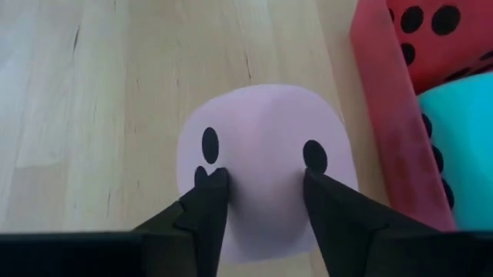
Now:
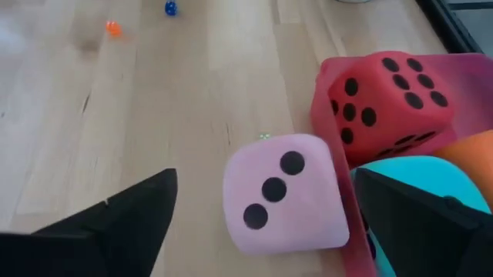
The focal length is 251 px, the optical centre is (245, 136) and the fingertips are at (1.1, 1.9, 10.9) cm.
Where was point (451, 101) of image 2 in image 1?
out of view
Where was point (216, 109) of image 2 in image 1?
[232, 36]
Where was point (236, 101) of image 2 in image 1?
[255, 24]
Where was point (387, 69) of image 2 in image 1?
out of view
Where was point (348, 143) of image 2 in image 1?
[408, 64]
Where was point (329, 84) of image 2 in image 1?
out of view
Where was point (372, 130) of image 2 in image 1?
[448, 40]
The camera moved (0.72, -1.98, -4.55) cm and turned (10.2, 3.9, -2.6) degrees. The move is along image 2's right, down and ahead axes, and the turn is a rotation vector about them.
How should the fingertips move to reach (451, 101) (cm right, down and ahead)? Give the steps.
Same point in image 1: out of view, so can't triangulate
Depth: about 20.0 cm
Right of the camera: about 16.6 cm
Down from the camera: about -2.8 cm
From the fingertips = (right, down, depth) - fingertips = (16.6, -2.8, 20.0) - (1.1, 1.9, 10.9) = (15.5, -4.7, 9.1) cm
Would closing now pinch that exact spot? no
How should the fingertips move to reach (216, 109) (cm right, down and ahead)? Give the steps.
Same point in image 1: (232, 36)
Lens distortion: small
Corrected for the turn = (232, 36) rotated by (-10.2, -3.9, 2.6) degrees = (219, 84)
Disparity in y = 84 - 109 = -25 px
Pixels from centre = 84 - 136 = -52 px
Depth = (focal length * move down - pixels from centre * move ahead) / disparity = (251 * (-1.98) - (-52) * (-4.55)) / (-25) = (-496.98 - 236.6) / (-25) = -733.58 / (-25) = 29.3 cm
Right of the camera = (x - centre x) * depth / focal length = (216 - 245) * 29.3 / 251 = -3.4 cm
Down from the camera = (y - centre y) * depth / focal length = (109 - 136) * 29.3 / 251 = -3.2 cm
From the fingertips = (right, down, depth) - fingertips = (-3.4, -3.2, 29.3) - (1.1, 1.9, 10.9) = (-4.5, -5.1, 18.4) cm
Would closing now pinch that exact spot? no
